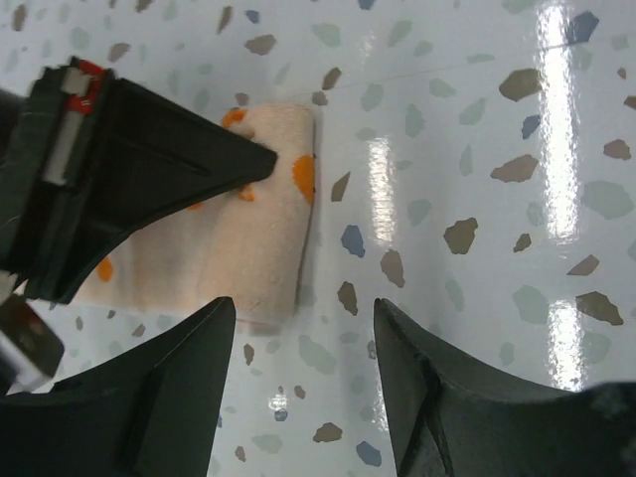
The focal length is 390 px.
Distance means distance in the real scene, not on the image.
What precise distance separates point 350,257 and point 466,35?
0.128 meters

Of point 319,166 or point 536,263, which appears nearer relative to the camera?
point 536,263

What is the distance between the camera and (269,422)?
9.43 inches

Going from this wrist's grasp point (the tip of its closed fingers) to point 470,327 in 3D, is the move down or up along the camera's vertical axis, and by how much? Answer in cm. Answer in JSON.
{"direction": "down", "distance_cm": 1.9}

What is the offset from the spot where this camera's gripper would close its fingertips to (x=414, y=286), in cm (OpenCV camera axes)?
(5.6, -0.1, 5.7)

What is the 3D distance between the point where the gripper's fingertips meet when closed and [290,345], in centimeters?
9.3

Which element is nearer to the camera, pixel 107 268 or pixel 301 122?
pixel 301 122

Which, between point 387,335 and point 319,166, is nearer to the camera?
point 387,335

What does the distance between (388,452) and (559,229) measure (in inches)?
5.84

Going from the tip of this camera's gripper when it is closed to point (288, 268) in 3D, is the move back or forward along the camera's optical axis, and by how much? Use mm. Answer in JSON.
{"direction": "forward", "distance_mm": 61}

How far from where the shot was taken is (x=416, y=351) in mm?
92

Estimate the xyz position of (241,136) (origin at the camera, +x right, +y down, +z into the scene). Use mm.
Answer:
(-41, -53, 195)

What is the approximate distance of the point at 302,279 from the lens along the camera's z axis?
0.228m

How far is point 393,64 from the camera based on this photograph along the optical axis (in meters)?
0.204

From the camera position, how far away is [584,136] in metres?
0.175

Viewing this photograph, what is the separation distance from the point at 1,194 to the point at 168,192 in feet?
0.202

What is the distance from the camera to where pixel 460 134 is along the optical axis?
0.194 metres

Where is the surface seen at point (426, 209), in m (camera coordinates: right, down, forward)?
(0.053, -0.017, 0.201)

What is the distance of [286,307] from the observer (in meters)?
0.210

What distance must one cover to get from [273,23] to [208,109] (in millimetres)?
66

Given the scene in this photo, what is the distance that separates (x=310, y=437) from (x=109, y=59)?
29.1cm

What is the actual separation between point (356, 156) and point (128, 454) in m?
0.177

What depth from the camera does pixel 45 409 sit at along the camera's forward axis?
0.150ft

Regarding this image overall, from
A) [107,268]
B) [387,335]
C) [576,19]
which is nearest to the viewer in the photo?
[387,335]

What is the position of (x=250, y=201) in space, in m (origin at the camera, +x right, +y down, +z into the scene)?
(-0.039, -0.022, 0.207)

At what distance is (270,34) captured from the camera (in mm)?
229

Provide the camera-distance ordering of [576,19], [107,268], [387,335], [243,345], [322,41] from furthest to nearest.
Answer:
[107,268], [243,345], [322,41], [576,19], [387,335]
